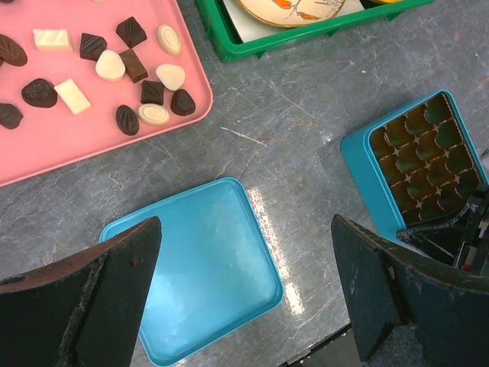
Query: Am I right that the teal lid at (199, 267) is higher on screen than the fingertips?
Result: No
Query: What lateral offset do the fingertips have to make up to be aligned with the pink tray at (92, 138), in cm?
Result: Left 18.2 centimetres
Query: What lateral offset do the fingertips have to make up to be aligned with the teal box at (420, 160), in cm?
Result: Right 25.7 centimetres
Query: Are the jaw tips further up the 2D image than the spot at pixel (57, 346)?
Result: Yes
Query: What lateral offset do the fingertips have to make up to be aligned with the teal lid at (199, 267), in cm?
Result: Left 6.1 centimetres
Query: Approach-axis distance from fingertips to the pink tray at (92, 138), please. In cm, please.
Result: 18.6 centimetres
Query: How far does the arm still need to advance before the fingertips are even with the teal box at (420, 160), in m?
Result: 0.228 metres
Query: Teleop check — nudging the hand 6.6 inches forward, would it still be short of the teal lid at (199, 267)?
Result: No
